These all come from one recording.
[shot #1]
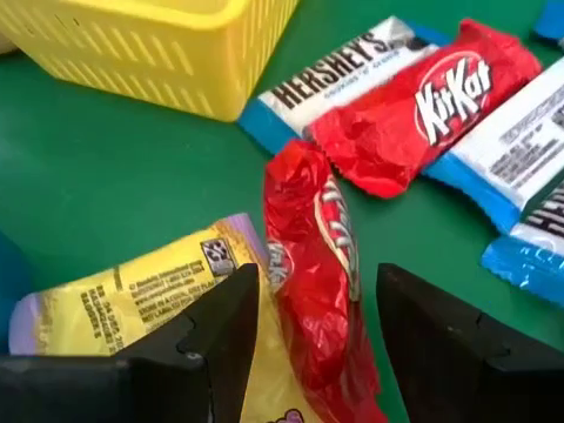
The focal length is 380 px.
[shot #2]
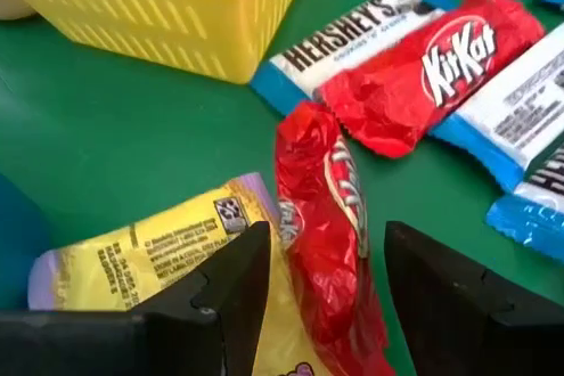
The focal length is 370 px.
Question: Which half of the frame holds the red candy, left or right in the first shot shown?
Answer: right

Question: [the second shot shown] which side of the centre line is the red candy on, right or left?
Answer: right

